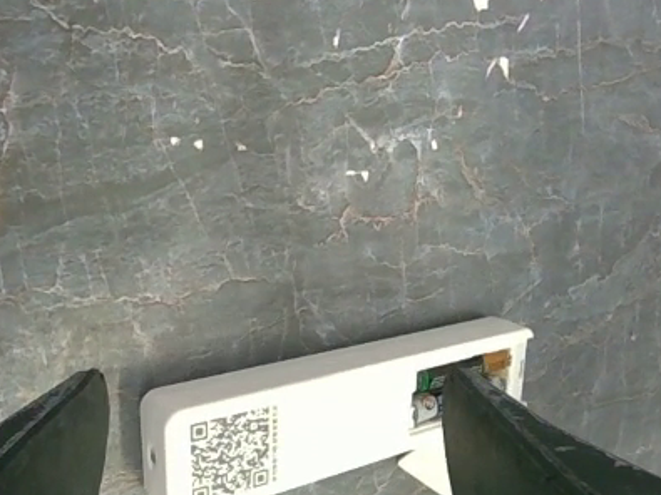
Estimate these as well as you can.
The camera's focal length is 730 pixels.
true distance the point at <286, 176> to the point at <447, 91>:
2.8 inches.
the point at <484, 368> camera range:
10.4 inches.
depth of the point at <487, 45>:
10.4 inches.
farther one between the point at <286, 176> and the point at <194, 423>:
The point at <286, 176>.
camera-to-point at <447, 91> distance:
10.0 inches.
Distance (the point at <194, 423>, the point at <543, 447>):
4.5 inches.
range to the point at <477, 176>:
10.7 inches.
